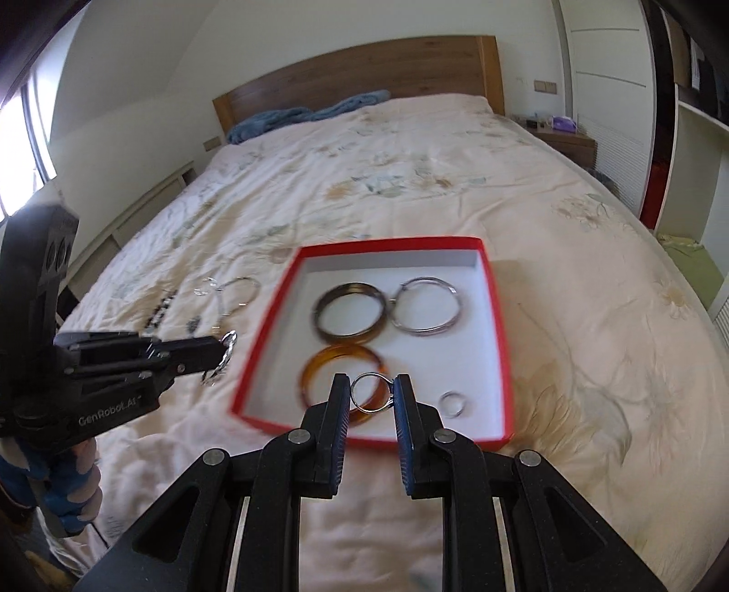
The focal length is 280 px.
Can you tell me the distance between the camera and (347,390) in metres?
0.107

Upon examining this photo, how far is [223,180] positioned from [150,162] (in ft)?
3.836

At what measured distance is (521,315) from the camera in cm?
23.3

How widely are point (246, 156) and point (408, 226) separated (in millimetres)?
1237

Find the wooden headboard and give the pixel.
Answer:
[364,68]

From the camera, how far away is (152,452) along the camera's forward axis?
204 millimetres

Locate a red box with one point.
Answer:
(498, 328)

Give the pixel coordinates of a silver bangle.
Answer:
(425, 308)

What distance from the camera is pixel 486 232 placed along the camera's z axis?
12.43 inches

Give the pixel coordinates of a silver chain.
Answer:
[236, 295]

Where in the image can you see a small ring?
(451, 404)

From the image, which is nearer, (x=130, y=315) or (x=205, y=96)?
(x=130, y=315)

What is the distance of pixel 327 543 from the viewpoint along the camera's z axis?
0.464ft

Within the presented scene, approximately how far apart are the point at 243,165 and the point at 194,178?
4.195 ft

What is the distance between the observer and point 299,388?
235 mm

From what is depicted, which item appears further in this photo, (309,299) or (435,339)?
(309,299)

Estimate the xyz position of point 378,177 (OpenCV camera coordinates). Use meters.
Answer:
(0.014, -0.273, 0.531)

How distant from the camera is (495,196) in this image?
0.377m

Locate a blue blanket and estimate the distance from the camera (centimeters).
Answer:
(300,114), 125.2 centimeters

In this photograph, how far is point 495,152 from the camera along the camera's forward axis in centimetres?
56.9

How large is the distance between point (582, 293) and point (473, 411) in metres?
0.164

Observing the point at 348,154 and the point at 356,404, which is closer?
the point at 356,404

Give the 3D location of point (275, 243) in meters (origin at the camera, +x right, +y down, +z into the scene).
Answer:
(-0.152, -0.106, 0.417)
